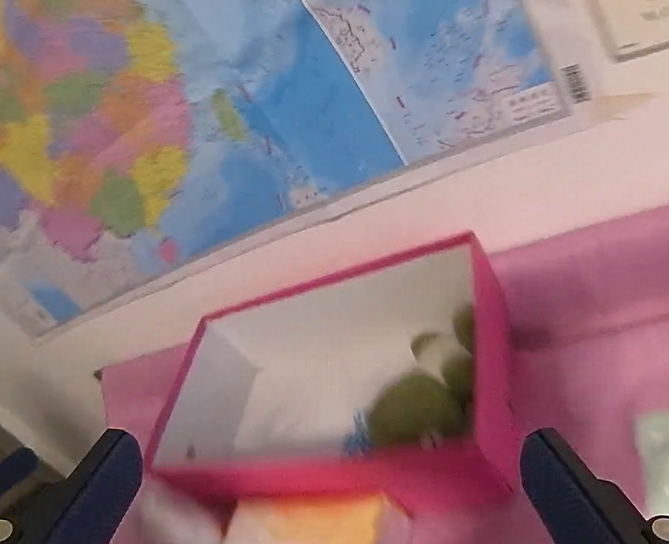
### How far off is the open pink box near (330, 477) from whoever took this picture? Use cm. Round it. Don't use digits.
twenty-six centimetres

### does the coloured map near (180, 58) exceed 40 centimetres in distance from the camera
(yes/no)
no

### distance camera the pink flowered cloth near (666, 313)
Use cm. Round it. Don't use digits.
twenty-eight centimetres

